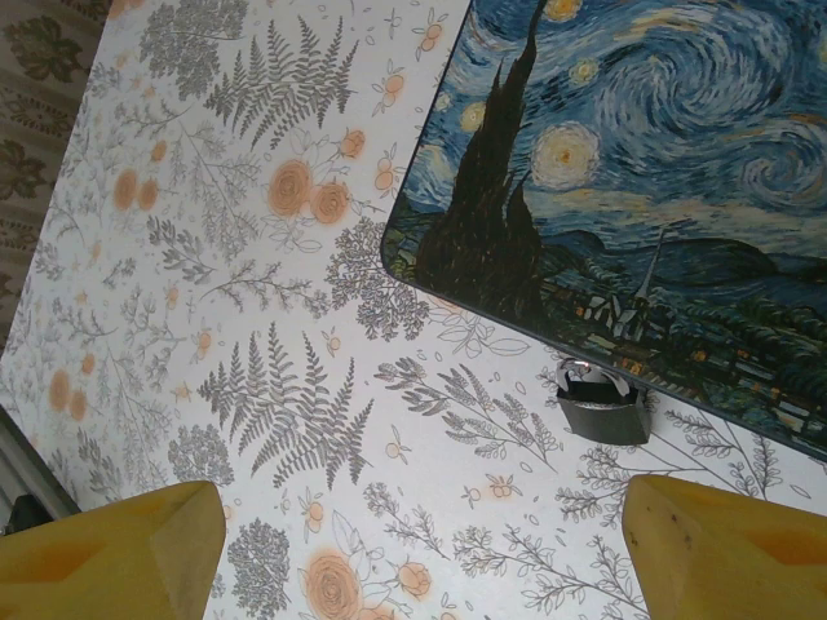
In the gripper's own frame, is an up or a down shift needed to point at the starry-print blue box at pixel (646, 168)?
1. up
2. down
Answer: 1. up
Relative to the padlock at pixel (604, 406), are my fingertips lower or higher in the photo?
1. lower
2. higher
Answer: 1. lower
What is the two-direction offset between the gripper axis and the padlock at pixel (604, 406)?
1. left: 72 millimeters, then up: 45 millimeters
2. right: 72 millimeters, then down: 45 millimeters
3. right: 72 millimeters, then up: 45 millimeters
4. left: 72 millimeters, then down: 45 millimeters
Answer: 2. right: 72 millimeters, then down: 45 millimeters
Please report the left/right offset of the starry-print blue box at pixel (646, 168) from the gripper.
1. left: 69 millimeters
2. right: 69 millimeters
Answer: 2. right: 69 millimeters
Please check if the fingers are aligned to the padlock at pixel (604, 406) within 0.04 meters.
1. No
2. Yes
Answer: 1. No
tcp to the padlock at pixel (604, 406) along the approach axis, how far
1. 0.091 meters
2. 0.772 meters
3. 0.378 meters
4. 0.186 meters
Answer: 1. 0.091 meters
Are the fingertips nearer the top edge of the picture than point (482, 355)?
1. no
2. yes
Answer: 1. no
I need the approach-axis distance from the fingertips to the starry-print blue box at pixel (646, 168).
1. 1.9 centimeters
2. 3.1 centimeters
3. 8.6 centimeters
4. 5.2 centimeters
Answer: 3. 8.6 centimeters
